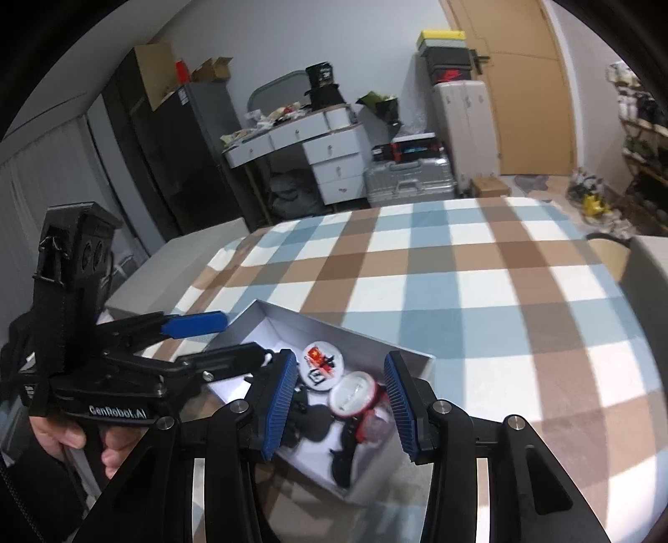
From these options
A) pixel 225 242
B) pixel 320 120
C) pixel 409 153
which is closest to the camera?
pixel 225 242

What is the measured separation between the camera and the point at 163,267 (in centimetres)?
54.8

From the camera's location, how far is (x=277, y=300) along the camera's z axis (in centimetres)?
35.7

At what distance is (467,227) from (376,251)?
15.3 centimetres

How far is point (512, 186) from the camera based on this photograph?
1403 millimetres

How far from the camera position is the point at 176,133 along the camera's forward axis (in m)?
1.457

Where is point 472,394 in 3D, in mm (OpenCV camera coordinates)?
(104, 82, 173)

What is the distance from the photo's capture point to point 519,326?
0.665ft

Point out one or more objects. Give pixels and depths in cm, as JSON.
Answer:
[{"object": "badges", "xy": [324, 366], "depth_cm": 20.9}]

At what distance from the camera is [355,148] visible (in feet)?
4.586

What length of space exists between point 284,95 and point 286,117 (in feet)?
1.251

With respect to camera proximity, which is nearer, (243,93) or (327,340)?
(327,340)

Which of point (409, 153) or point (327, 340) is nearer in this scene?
point (327, 340)

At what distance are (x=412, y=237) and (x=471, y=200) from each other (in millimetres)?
174

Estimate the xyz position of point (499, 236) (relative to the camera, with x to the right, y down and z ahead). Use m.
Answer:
(0.231, -0.078, 0.319)

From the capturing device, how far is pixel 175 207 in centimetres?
202.5

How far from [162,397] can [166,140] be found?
2388 millimetres

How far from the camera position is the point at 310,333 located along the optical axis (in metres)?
0.220
